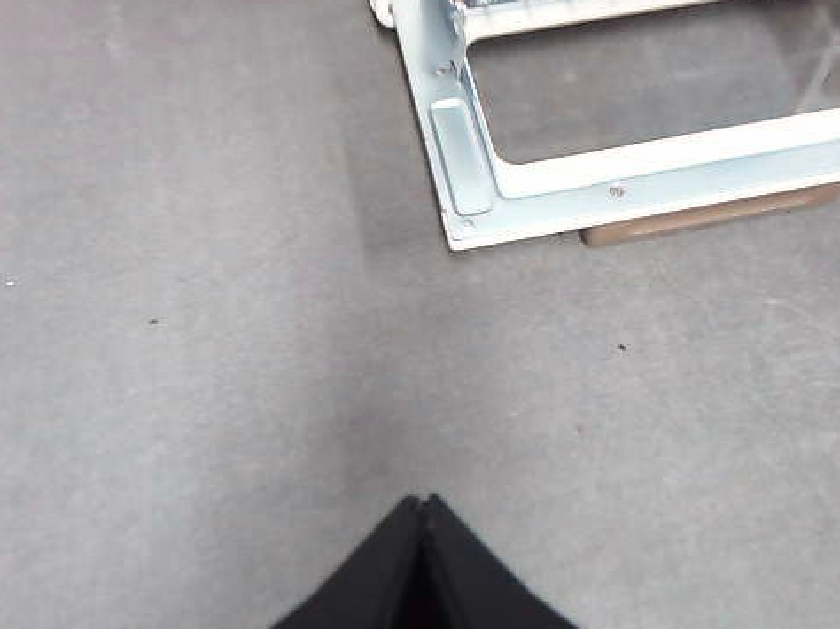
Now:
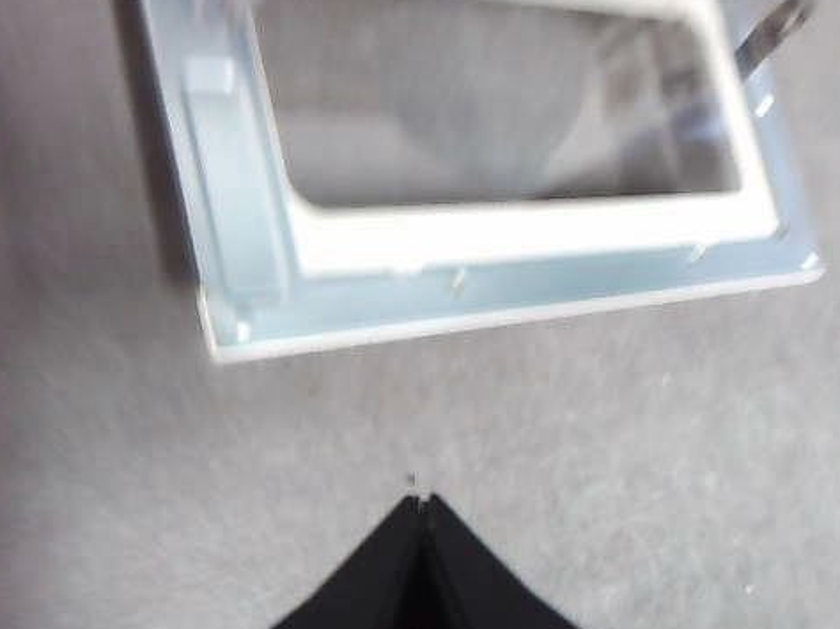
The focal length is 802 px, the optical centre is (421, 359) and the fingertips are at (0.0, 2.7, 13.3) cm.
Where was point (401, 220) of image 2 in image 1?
[577, 160]
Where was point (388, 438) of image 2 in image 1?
[602, 320]
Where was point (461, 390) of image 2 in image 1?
[662, 287]
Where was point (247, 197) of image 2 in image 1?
[469, 163]
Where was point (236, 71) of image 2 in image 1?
[462, 98]
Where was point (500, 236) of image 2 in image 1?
[660, 156]
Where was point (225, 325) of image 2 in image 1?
[456, 230]
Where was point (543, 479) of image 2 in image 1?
[748, 347]
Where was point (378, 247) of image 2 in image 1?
[561, 178]
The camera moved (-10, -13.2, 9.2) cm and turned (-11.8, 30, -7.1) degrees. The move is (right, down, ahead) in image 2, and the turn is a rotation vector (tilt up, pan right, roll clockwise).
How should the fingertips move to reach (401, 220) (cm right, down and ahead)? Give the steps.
In image 1: (577, 160)
Lens distortion: small
With the camera's turn undone = (577, 160) rotated by (11.8, -30, 7.1) degrees = (178, -44)
Shift in y = -44 - 220 = -264 px
Pixels from centre = -44 - 359 = -403 px
Depth = (focal length * move down - pixels from centre * move ahead) / shift = (802 * (-13.2) - (-403) * 9.2) / (-264) = (-10586.4 - (-3707.6)) / (-264) = -6878.8 / (-264) = 26.1 cm
Right of the camera = (x - centre x) * depth / focal length = (401 - 421) * 26.1 / 802 = -0.7 cm
Down from the camera = (y - centre y) * depth / focal length = (220 - 359) * 26.1 / 802 = -4.5 cm
From the fingertips = (right, down, depth) - fingertips = (-0.7, -4.5, 26.1) - (0.0, 2.7, 13.3) = (-0.7, -7.2, 12.8) cm
If I closed now, would that point be between the fingertips? no
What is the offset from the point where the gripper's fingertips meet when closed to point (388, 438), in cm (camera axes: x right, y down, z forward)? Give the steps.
In image 1: (602, 320)
Lens distortion: small
With the camera's turn undone = (602, 320) rotated by (11.8, -30, 7.1) degrees = (185, 141)
Shift in y = 141 - 438 = -297 px
Pixels from centre = 141 - 359 = -218 px
Depth = (focal length * move down - pixels from centre * move ahead) / shift = (802 * (-13.2) - (-218) * 9.2) / (-297) = (-10586.4 - (-2005.6)) / (-297) = -8580.8 / (-297) = 28.9 cm
Right of the camera = (x - centre x) * depth / focal length = (388 - 421) * 28.9 / 802 = -1.2 cm
Down from the camera = (y - centre y) * depth / focal length = (438 - 359) * 28.9 / 802 = 2.8 cm
From the fingertips = (right, down, depth) - fingertips = (-1.2, 2.8, 28.9) - (0.0, 2.7, 13.3) = (-1.2, 0.1, 15.6) cm
If I closed now, would that point be between the fingertips? no
